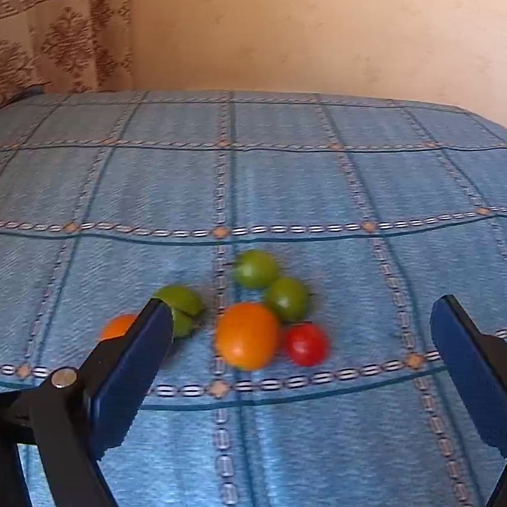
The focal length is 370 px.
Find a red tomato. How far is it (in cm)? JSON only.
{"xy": [306, 343], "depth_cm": 20.3}
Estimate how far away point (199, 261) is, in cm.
26.2
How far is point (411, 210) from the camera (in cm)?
33.8
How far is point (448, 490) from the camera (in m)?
0.15
